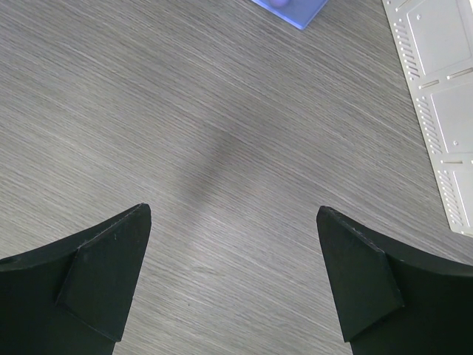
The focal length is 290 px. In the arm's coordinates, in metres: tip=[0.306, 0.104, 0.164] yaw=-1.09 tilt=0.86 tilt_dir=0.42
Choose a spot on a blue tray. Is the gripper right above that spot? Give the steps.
Blue tray: at (298, 12)
Spot straight below the gripper: (224, 191)
Gap right in the picture ~ 0.074 m
Gap up in the picture ~ 0.183 m
Picture right, in the arm's axes = (cos(yaw), sin(yaw)) = (cos(-1.09), sin(-1.09)) = (0.462, -0.887)
Picture up, in the arm's axes = (-sin(yaw), cos(yaw)) = (0.887, 0.462)
Move = gap right * picture right + gap up * picture up = 0.074 * (0.462, -0.887) + 0.183 * (0.887, 0.462) = (0.197, 0.019) m
Goal = tip + move = (0.306, 0.104) + (0.197, 0.019) = (0.503, 0.123) m
Length of the move = sqrt(0.197**2 + 0.019**2) = 0.198 m
Lined up (within 0.02 m)? 0.198 >= 0.02, so no
